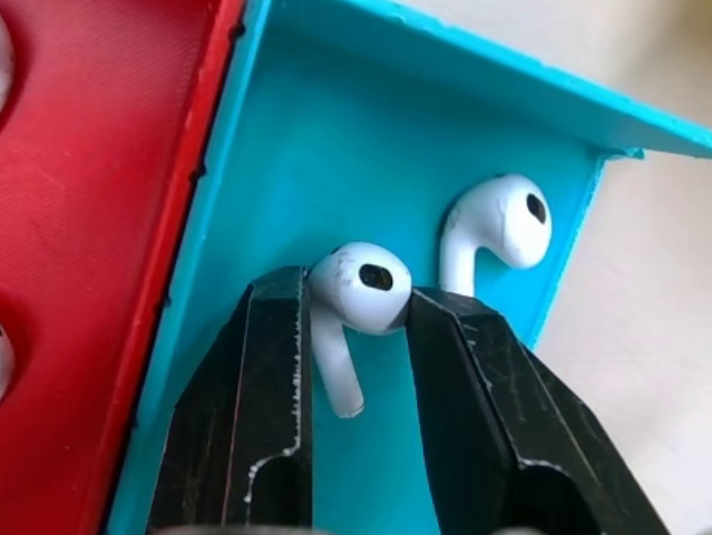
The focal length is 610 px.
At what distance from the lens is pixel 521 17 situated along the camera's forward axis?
4.13 inches

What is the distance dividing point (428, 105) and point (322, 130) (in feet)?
0.064

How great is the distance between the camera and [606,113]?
0.086 metres

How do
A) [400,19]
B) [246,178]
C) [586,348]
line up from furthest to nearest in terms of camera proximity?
[586,348]
[246,178]
[400,19]

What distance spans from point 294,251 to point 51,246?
39 mm

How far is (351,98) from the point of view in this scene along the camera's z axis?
101 millimetres

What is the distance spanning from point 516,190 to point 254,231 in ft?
0.147

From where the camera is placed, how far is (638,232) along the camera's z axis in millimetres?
121

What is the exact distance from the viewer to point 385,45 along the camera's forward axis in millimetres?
84

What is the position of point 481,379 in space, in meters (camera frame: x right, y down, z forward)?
(0.014, 0.013, 0.071)

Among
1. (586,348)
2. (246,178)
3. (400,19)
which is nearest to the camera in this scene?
(400,19)

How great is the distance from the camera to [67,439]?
0.100 metres

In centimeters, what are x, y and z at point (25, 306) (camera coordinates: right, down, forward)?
(-5.3, 0.6, 9.3)

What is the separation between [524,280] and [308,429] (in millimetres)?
68

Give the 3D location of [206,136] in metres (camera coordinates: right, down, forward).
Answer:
(-0.018, -0.015, 0.070)

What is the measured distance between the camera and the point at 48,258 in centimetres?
9.3

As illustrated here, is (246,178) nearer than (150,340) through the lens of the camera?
No

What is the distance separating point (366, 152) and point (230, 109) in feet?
0.125

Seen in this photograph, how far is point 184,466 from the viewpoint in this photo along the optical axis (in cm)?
5.9

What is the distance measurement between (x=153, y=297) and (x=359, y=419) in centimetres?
5.4

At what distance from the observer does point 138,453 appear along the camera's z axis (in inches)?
3.16

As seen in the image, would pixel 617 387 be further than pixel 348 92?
Yes

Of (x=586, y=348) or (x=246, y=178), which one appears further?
(x=586, y=348)
